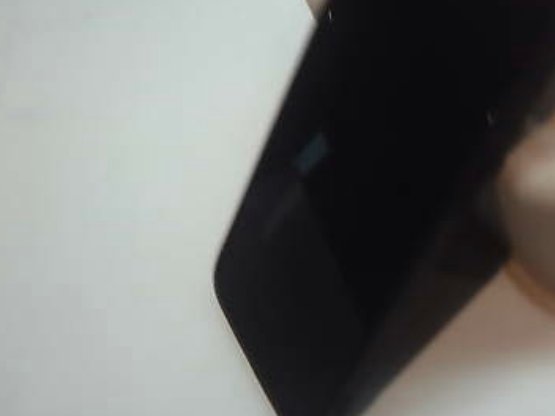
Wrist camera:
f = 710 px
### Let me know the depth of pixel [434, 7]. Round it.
18 centimetres

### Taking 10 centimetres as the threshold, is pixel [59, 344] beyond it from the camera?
Yes

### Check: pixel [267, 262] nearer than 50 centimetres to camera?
Yes

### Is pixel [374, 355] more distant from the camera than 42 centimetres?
No

